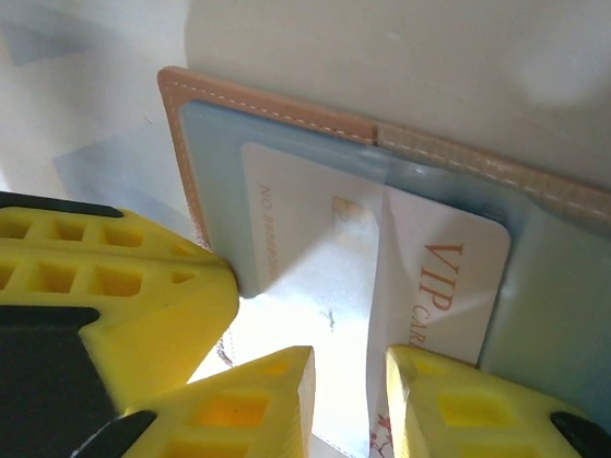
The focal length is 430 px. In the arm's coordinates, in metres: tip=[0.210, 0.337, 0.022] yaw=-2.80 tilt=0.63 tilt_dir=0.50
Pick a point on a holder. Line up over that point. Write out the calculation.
Holder: at (273, 113)
Where the gripper would land: (365, 353)
Error right in the picture ~ -0.024 m
Error up in the picture ~ 0.051 m
Picture right, in the arm's axes = (cos(yaw), sin(yaw)) = (cos(-2.80), sin(-2.80)) = (-0.942, -0.335)
Picture up, in the arm's axes = (-sin(yaw), cos(yaw)) = (0.335, -0.942)
Move = error right * picture right + error up * picture up = -0.024 * (-0.942, -0.335) + 0.051 * (0.335, -0.942) = (0.040, -0.040) m
Goal = tip + move = (0.210, 0.337) + (0.040, -0.040) = (0.250, 0.297) m
Distance to move = sqrt(0.040**2 + (-0.040)**2) = 0.057 m
Lined up before the move (within 0.02 m)? 0.057 >= 0.02, so no
